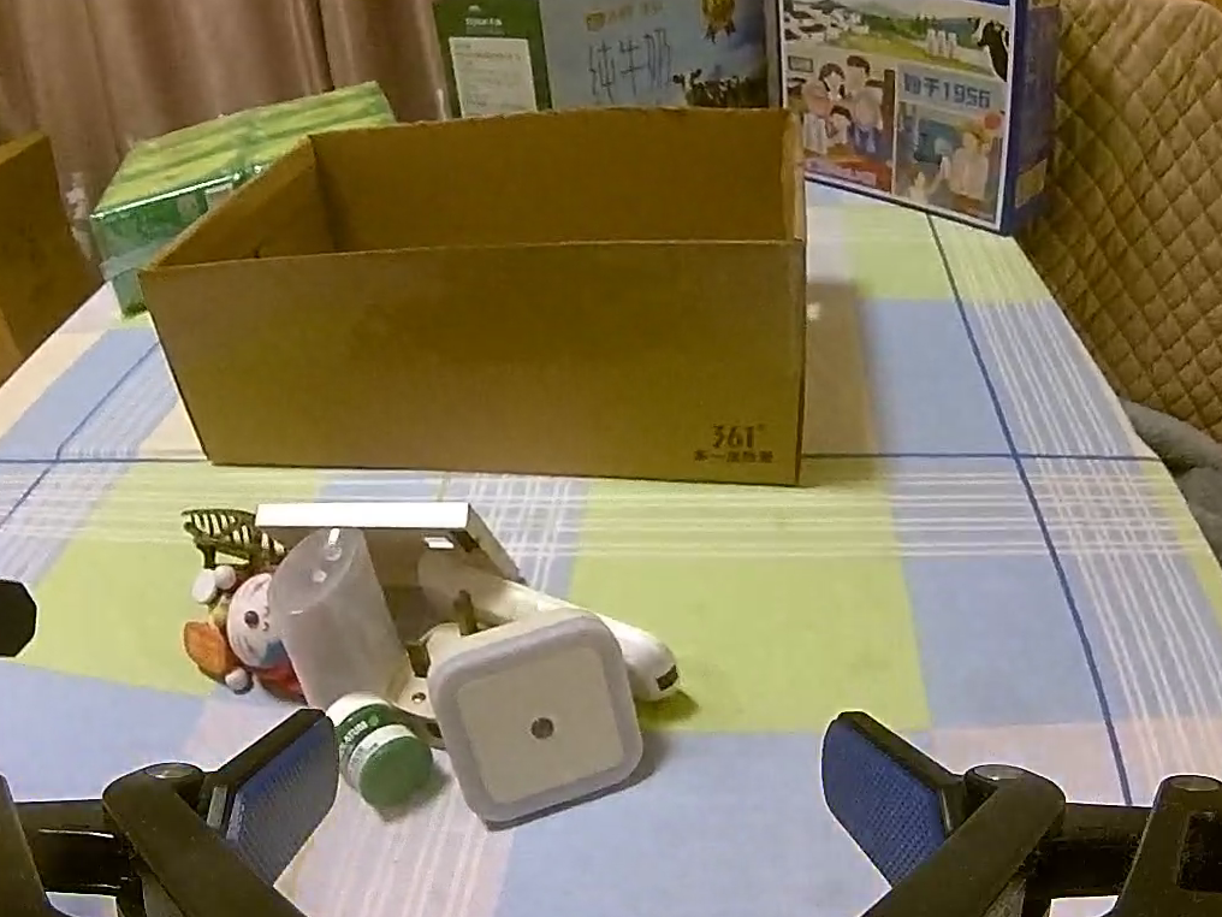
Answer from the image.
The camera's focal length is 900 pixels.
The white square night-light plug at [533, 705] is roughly 6.4 cm across.
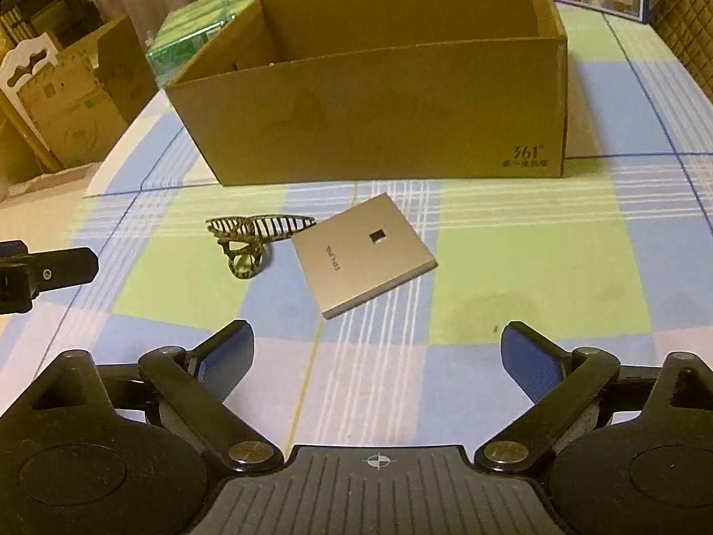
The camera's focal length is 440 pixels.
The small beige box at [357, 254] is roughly 8.8 cm across.
